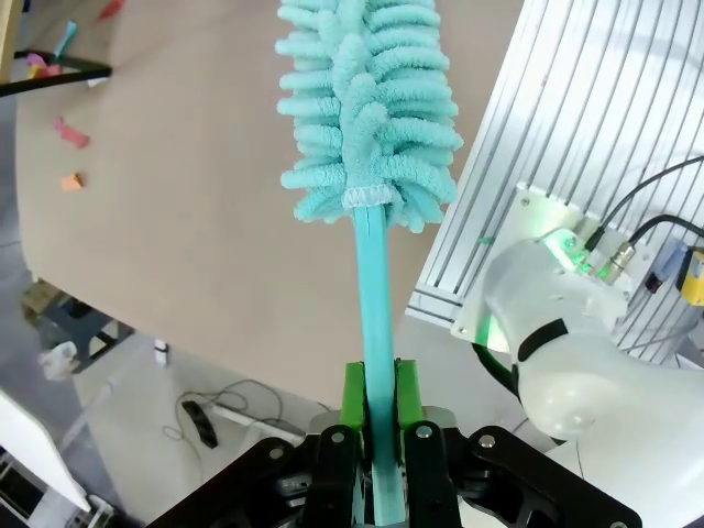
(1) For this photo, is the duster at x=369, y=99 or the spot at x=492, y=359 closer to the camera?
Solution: the duster at x=369, y=99
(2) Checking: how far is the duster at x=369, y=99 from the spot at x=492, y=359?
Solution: about 50.8 cm
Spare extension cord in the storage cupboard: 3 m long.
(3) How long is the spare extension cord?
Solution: 3 m
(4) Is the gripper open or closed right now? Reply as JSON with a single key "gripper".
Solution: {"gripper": "closed"}
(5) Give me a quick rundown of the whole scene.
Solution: A gripper with green finger pads is holding a fluffy teal duster by its handle over a beige table. A white robot arm base with cables sits on a ribbed metal plate to the right. A few small colourful objects lie at the upper left, and there are cables and other clutter beyond the table edge.
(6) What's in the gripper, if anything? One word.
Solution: Duster
